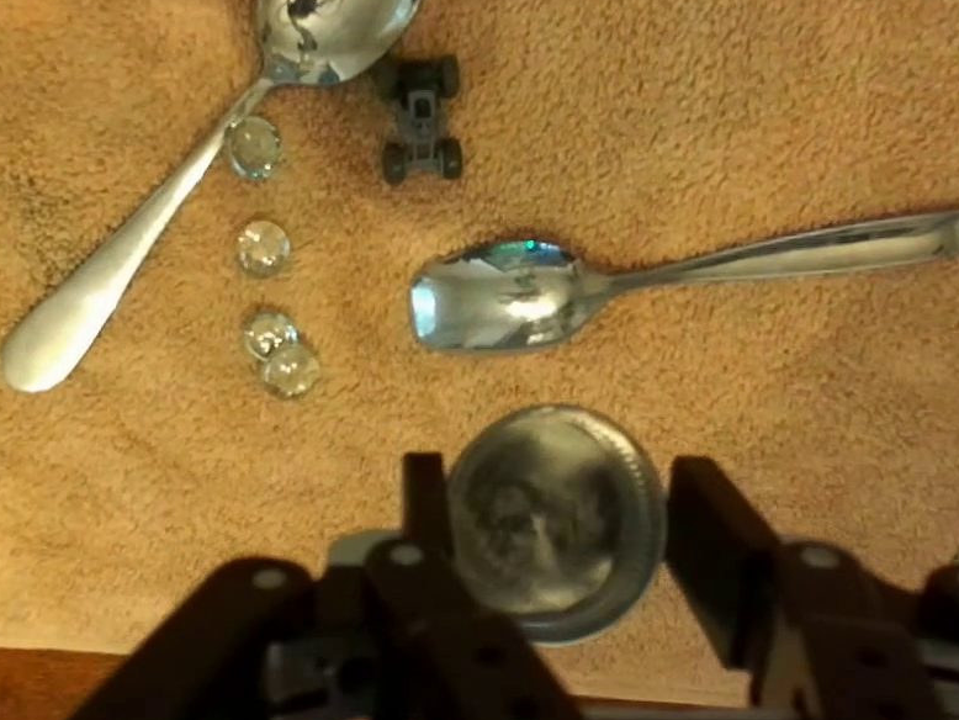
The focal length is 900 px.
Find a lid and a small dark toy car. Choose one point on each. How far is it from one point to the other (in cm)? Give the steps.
Lid: pixel (555, 522), depth ≈ 18.1 cm
Small dark toy car: pixel (422, 117), depth ≈ 28.2 cm
Offset in the image plane ≈ 11.7 cm
Depth offset = 28.2 - 18.1 = 10.1 cm
Distance = sqrt(offset in the image plane^2 + depth offset^2) = sqrt(11.7^2 + 10.1^2) = 15.5 cm
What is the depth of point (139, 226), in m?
0.29
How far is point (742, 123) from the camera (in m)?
0.30
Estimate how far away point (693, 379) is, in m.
0.32
